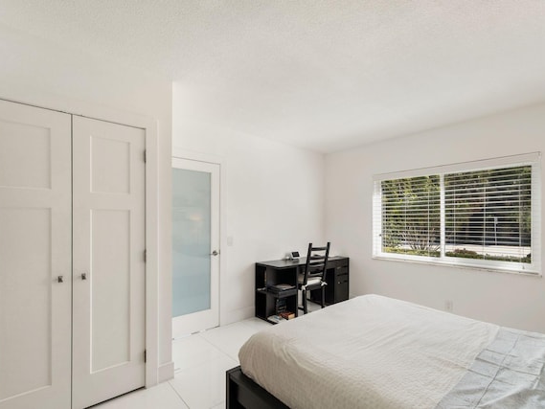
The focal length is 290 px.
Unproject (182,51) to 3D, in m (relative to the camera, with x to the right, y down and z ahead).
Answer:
(-0.62, -1.06, 2.04)

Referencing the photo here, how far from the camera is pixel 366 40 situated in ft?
6.10

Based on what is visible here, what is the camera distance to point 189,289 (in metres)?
3.38

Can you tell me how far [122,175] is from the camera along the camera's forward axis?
87.4 inches

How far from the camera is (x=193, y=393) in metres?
2.22

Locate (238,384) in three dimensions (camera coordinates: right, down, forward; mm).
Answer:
(-196, 1061, 1722)

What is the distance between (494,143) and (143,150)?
11.6 feet

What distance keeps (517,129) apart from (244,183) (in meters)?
3.11

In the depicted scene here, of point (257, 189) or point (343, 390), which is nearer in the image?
point (343, 390)

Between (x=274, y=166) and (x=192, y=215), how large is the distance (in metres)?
1.44

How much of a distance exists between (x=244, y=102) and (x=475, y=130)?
2.60 metres

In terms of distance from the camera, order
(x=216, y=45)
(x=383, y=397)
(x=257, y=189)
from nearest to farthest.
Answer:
(x=383, y=397)
(x=216, y=45)
(x=257, y=189)

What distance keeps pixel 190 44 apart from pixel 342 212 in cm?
337

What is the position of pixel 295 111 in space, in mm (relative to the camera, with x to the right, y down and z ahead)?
(249, -992, 3093)

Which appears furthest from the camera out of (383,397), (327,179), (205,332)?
(327,179)

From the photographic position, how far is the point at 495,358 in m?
1.48

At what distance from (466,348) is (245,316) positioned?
2759 mm

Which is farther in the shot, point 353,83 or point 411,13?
point 353,83

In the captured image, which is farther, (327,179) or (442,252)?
(327,179)

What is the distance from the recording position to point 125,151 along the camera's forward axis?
224cm

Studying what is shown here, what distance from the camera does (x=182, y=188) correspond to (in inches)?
132

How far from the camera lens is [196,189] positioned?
347cm

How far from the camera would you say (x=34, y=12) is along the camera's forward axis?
170cm
